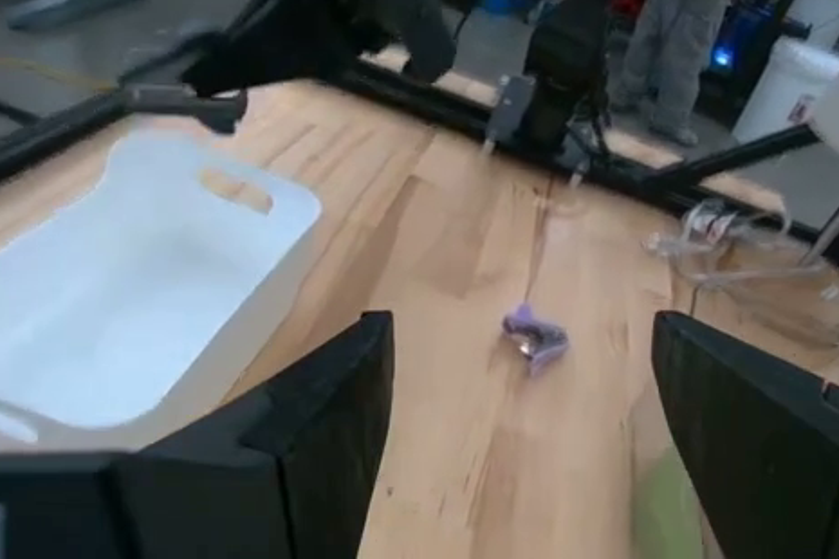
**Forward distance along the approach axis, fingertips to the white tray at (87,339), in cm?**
20.0 centimeters

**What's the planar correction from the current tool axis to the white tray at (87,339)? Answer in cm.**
23.7 centimeters to the left, 11.5 centimeters down

